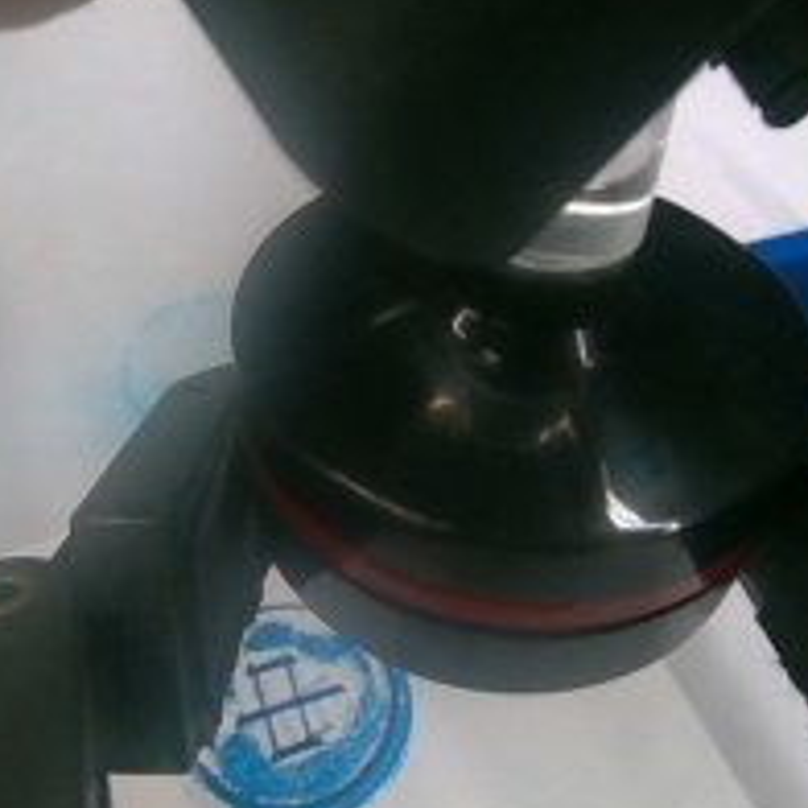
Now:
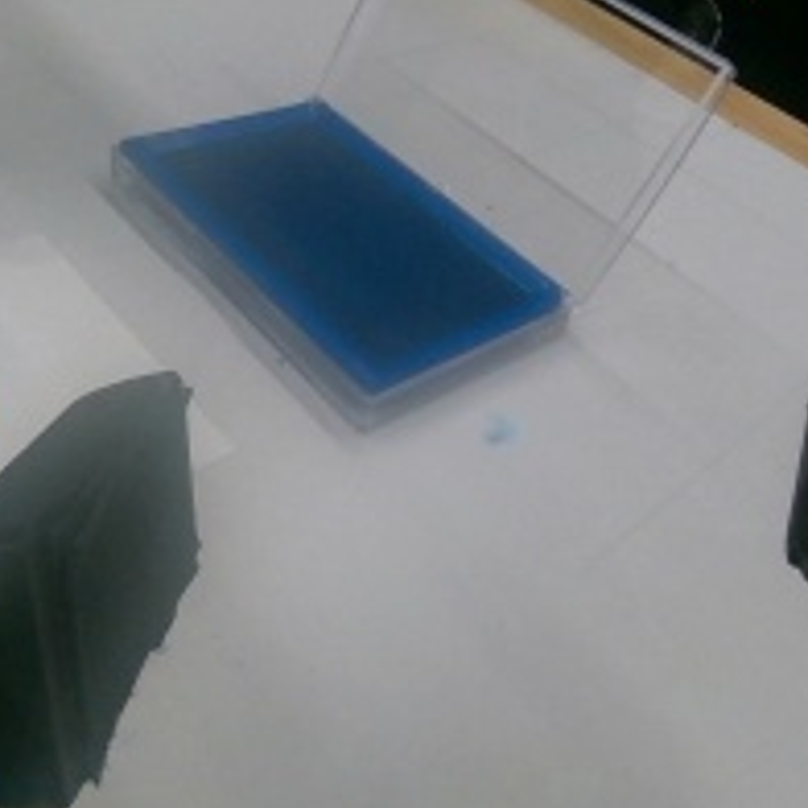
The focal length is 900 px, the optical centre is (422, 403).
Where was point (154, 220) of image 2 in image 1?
hidden
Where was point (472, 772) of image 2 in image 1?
out of view
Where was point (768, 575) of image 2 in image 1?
out of view
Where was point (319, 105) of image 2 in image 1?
out of view
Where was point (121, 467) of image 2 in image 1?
on the gripper
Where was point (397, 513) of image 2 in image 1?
out of view
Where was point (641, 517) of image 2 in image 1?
out of view
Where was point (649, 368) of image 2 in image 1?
out of view
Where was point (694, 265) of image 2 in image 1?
out of view
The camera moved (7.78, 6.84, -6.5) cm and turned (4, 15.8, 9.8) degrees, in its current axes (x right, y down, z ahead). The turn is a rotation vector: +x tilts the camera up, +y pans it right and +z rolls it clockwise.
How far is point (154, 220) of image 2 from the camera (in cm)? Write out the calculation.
Match in image 1: hidden, so can't triangulate
Estimated depth ≈ 29.3 cm
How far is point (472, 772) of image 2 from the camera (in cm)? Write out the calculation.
Match in image 1: out of view, so can't triangulate
Estimated depth ≈ 18.6 cm
